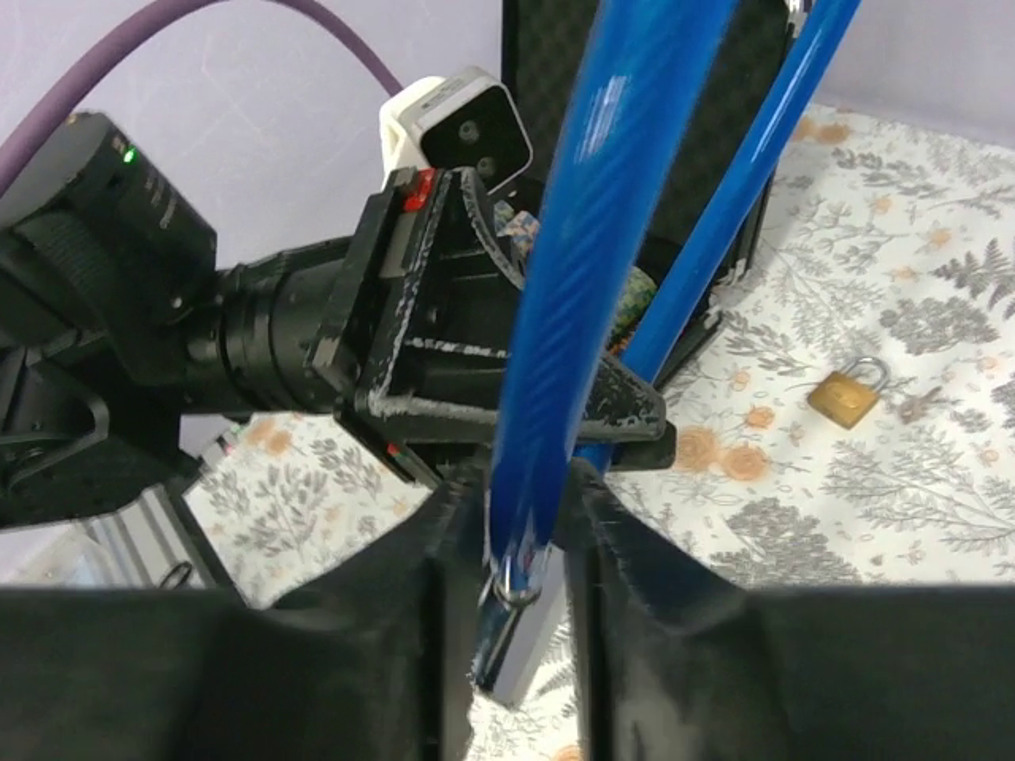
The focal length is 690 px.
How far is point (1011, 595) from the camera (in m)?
0.035
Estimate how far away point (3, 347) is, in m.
0.262
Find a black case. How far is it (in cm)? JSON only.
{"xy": [536, 83], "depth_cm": 63.7}
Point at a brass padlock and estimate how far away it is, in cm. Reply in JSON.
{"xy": [844, 397], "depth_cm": 48.3}
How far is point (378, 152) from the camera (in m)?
0.753
